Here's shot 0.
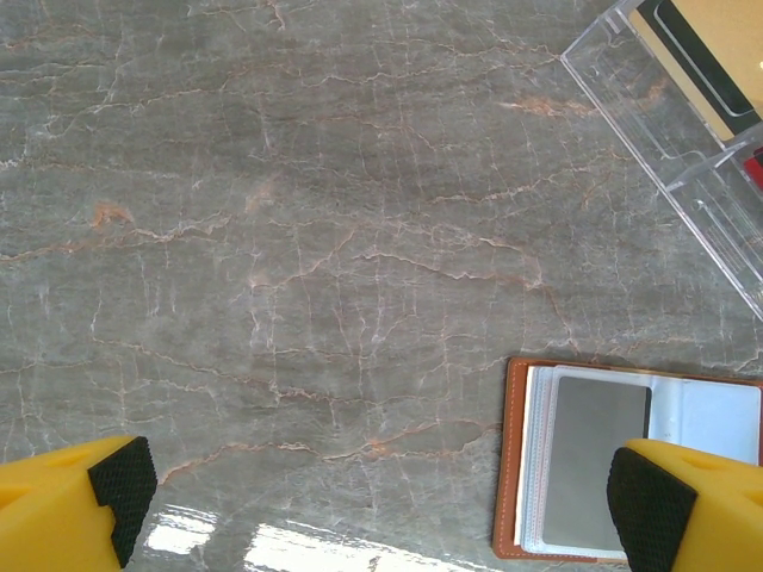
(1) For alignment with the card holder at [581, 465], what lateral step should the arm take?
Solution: 4.1 inches to the right
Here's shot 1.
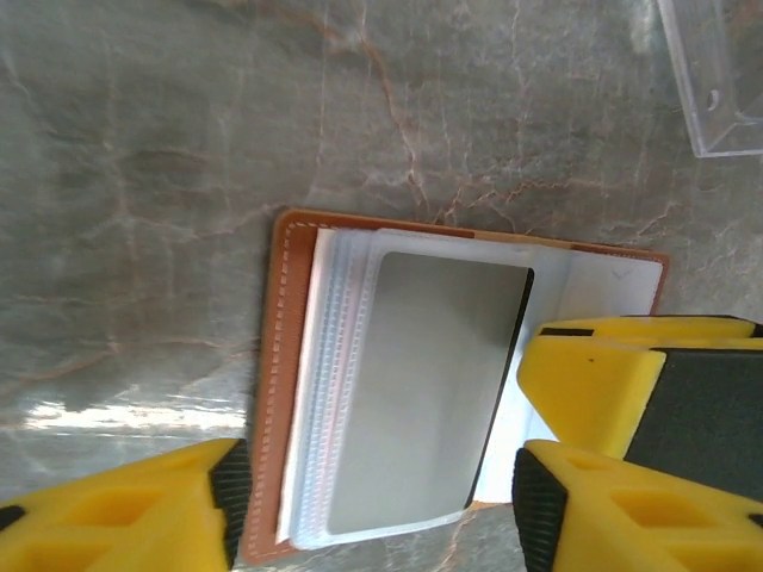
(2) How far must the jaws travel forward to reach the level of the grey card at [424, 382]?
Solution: about 1.8 inches
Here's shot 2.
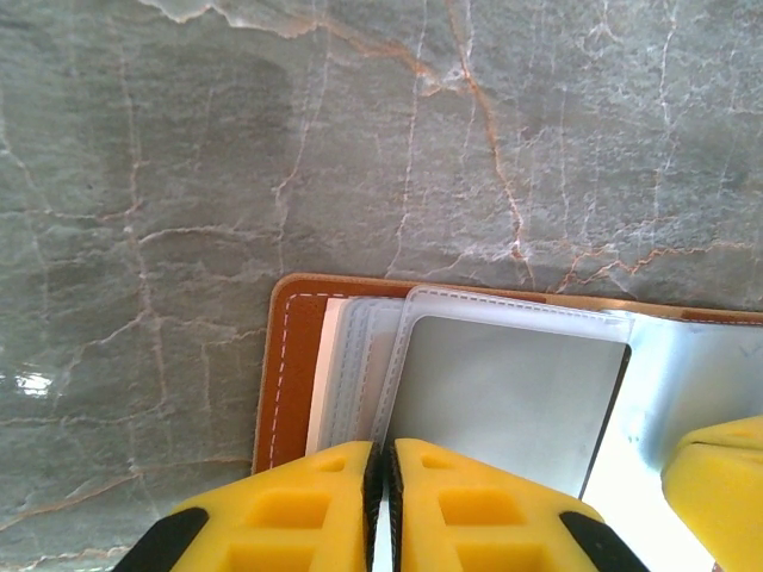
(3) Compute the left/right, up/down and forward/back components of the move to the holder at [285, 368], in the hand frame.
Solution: 0.7 inches to the left; 0.8 inches up; 0.1 inches forward
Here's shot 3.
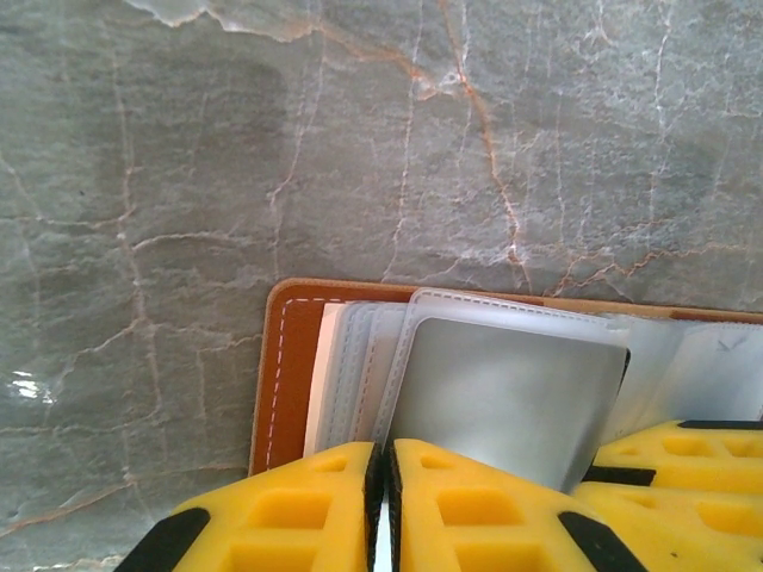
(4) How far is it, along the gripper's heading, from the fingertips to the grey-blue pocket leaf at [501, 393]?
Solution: about 0.4 inches
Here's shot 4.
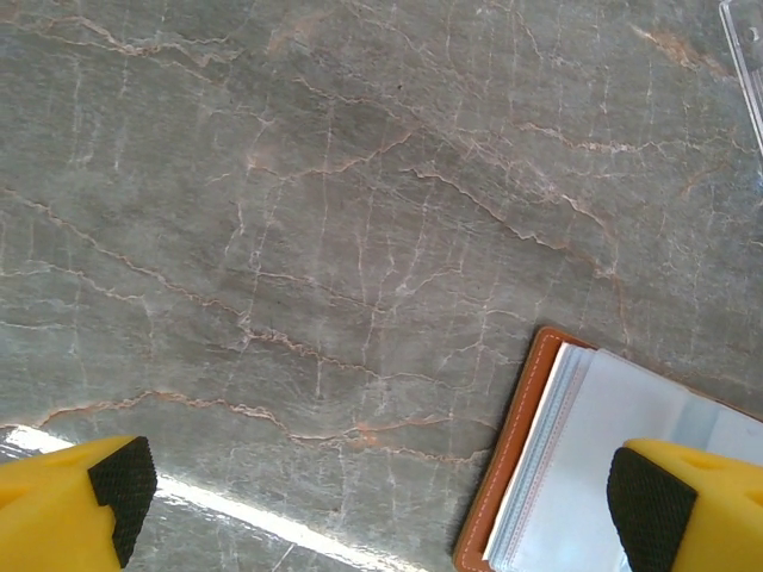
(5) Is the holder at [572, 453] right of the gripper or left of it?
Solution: right
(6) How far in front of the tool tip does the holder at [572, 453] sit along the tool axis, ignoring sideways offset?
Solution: about 2.8 inches
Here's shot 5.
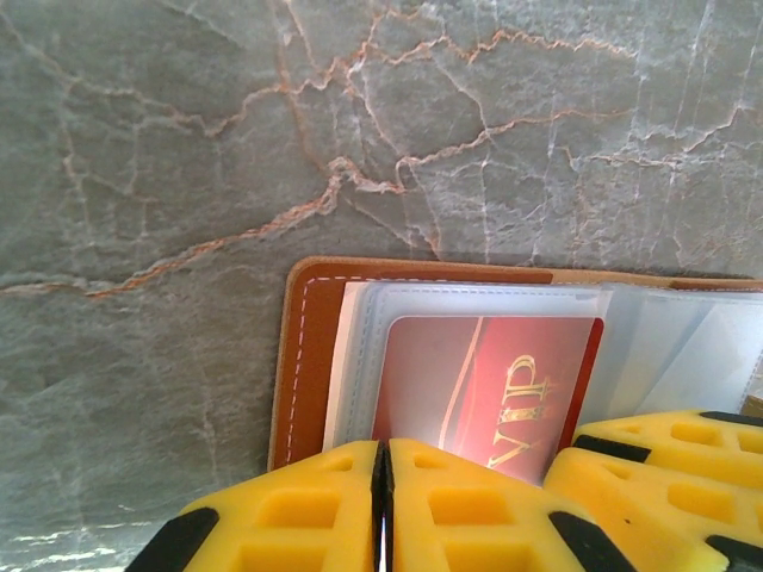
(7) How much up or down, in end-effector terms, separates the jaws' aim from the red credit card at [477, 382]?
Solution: 0.4 inches up
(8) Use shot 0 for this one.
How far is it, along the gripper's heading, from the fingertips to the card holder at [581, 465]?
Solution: about 4.3 inches
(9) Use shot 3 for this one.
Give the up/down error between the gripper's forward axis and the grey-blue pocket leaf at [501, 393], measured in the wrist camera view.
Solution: 0.4 inches up
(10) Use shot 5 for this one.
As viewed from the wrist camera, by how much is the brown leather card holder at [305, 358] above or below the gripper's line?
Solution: 0.9 inches up
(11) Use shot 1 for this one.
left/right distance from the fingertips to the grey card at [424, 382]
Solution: 0.5 inches to the right
